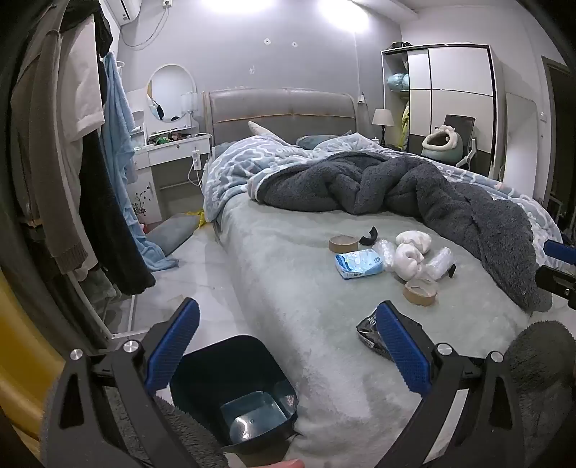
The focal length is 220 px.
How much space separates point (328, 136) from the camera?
1859 millimetres

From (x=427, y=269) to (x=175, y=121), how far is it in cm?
195.4

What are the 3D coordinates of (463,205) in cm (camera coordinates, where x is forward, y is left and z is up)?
(41.6, -44.2, 8.0)

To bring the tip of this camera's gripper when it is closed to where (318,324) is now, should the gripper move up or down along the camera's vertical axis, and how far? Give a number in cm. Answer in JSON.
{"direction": "down", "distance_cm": 8.3}

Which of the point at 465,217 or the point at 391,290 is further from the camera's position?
the point at 465,217

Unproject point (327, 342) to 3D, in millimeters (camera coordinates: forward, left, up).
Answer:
(255, -52, -133)

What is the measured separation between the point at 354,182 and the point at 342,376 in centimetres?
51.3

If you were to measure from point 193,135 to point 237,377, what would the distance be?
5.387ft

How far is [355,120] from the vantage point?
2040 millimetres

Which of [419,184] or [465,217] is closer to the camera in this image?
[465,217]

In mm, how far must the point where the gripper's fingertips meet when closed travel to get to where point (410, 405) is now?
192

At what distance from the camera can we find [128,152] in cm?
77.2

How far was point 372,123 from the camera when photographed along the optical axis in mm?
2238

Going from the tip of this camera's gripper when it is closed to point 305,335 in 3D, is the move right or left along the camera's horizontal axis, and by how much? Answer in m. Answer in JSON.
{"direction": "right", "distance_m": 0.026}

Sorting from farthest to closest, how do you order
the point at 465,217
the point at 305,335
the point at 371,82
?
the point at 371,82 → the point at 465,217 → the point at 305,335

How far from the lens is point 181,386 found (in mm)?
357

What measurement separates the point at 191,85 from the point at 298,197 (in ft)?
5.51

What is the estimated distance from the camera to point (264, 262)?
447 mm

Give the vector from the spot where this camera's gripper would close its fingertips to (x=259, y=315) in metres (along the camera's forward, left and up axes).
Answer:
(0.291, 0.053, -0.122)

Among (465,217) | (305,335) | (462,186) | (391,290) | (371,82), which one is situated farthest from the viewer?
(371,82)

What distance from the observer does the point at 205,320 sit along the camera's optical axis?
0.82 metres

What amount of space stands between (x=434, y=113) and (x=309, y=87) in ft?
4.56

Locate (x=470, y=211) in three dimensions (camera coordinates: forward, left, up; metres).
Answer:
(0.390, -0.444, 0.063)

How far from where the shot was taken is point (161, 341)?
0.227 feet

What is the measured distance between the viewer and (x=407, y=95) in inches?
81.67

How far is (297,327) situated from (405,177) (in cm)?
46.2
